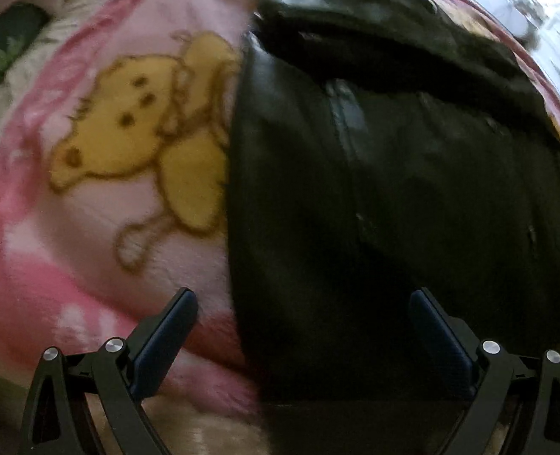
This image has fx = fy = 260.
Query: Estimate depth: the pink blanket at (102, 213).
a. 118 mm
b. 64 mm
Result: a
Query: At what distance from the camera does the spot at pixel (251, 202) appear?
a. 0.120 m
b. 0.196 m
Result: a
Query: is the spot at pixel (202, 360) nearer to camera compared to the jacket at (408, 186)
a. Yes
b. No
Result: a
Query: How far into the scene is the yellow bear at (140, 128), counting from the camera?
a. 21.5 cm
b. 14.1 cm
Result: b
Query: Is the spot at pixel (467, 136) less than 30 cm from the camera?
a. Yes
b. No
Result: a
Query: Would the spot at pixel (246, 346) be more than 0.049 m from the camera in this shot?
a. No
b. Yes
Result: b
